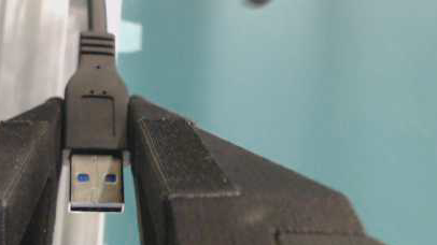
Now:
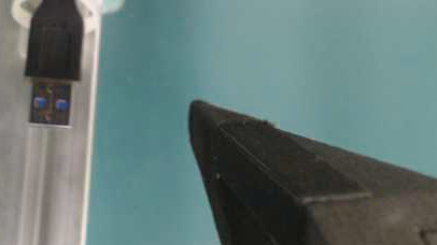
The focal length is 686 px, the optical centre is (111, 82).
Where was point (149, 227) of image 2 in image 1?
out of view
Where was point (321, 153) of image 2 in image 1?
on the gripper
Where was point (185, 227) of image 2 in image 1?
out of view
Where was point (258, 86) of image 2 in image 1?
out of view
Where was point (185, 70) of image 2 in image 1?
out of view
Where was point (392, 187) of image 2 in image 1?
on the gripper
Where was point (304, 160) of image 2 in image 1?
on the gripper
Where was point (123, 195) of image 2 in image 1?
out of view
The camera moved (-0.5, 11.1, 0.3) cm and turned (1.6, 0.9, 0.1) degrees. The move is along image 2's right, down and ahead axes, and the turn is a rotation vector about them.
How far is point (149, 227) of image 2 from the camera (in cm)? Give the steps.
Same point in image 1: out of view, so can't triangulate
Estimated depth ≈ 22.6 cm
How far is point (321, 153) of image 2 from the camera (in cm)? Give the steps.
Same point in image 1: it moves with the camera, so can't triangulate
Estimated depth ≈ 10.4 cm
